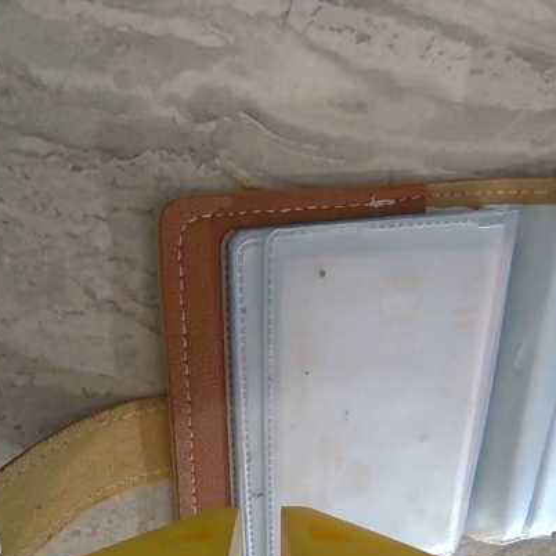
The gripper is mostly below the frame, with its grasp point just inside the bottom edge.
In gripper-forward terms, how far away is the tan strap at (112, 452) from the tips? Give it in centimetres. About 2.2 cm.
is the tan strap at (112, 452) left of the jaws Yes.
